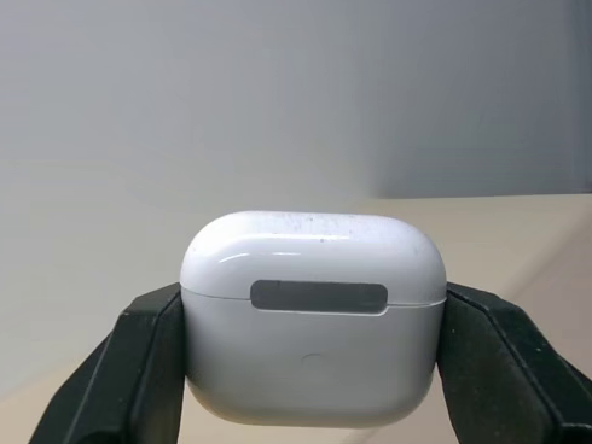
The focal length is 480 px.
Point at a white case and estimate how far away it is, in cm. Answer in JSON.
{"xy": [313, 319], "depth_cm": 8.4}
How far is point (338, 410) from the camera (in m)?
0.090
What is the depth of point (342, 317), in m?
0.084
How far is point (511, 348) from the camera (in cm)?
6.9
